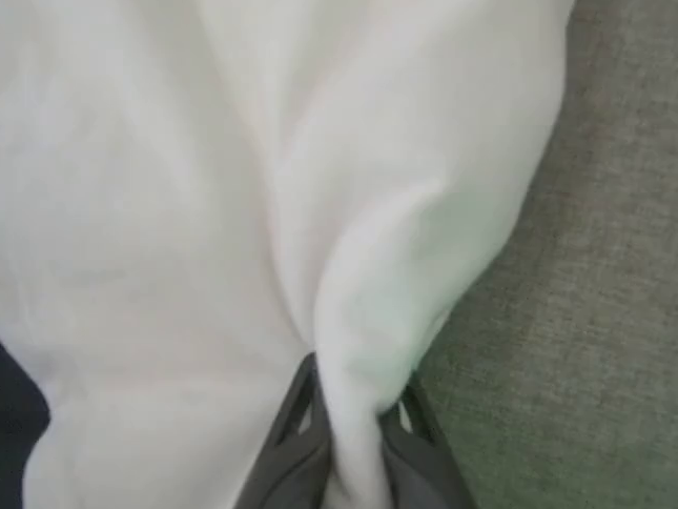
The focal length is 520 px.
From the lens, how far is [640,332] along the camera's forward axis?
0.332ft

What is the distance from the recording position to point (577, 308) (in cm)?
10.6

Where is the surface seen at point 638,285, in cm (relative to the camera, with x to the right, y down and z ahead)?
(6.1, 0.6, 10.4)

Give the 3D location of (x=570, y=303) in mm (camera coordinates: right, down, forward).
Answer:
(48, 10, 107)

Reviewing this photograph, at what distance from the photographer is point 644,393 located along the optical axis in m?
0.10

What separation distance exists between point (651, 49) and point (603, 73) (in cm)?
1.2

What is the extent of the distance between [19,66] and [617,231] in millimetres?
175

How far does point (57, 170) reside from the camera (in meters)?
0.16

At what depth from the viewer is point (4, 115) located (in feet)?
0.54

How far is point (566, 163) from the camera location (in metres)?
0.12

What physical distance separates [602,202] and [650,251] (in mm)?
14

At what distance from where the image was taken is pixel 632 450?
0.314 feet

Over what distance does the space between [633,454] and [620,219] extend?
48 mm

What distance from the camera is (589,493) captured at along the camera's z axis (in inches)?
3.78

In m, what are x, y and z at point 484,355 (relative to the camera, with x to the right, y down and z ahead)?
(0.031, 0.022, 0.109)

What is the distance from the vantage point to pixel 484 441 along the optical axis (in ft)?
0.34

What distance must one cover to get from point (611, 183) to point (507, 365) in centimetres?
4.6
